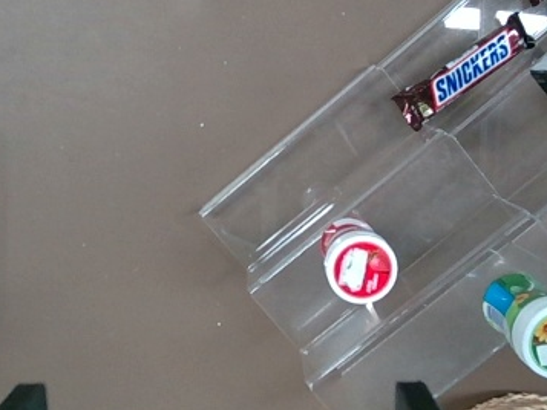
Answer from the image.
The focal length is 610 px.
Q: At what distance from the camera does the surface at (414, 152) appear (centimeters)?
A: about 59.6 cm
Q: What's the camera depth reading for the surface at (343, 214) (centimeters)?
A: about 60.2 cm
Q: The surface at (63, 233) — depth (centimeters)?
A: about 62.3 cm
Q: the camera and the surface at (466, 98) more than 20 cm apart? (yes/no)
A: yes
